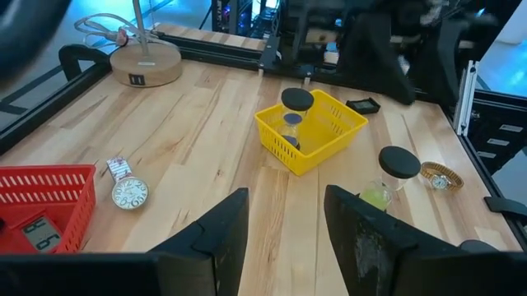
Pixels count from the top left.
Suppose you drive the end effector forward by 30cm. Would you still come up short of the black cap at (399, 163)? Answer: No.
Is the red basket at (48, 191) less than 46cm away from the gripper tips or not? Answer: Yes.
Please say if the small round watch at (445, 180) is on the left or right of the tool. Answer: Right.
How far in front of the end effector tip, along its axis, is the yellow basket at (332, 124)? Answer: About 36cm.
Question for the scene: gripper goes 50cm ahead in its facing direction — is the small round watch at (445, 180) still beyond it? Answer: No.
which way to nudge the arm for the yellow basket at (332, 124), left or right Answer: Right.
For alignment with the black cap at (399, 163), would you move the gripper left or right? Answer: Right.
